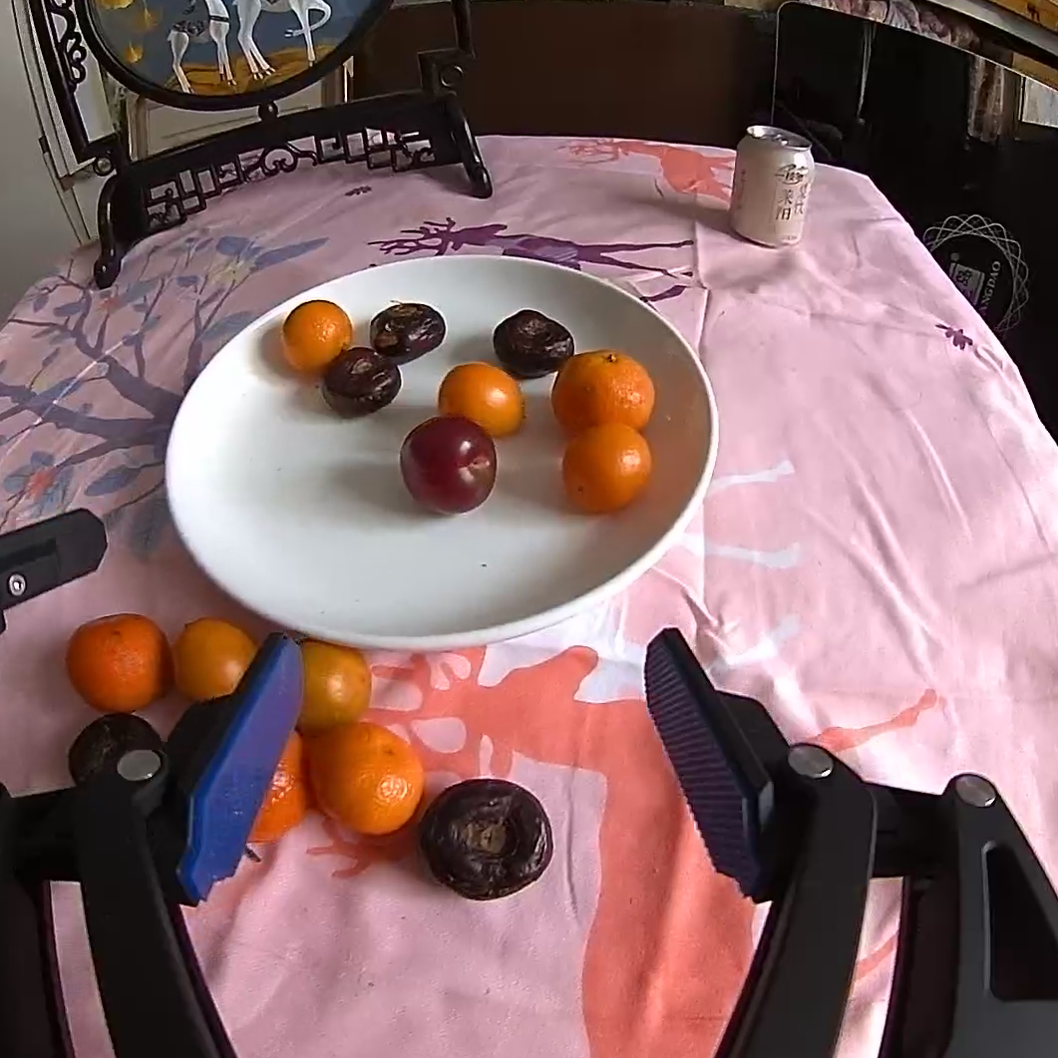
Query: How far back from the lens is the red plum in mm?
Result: 242
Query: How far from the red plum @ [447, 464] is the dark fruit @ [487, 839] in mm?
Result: 140
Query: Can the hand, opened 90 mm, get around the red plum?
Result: yes
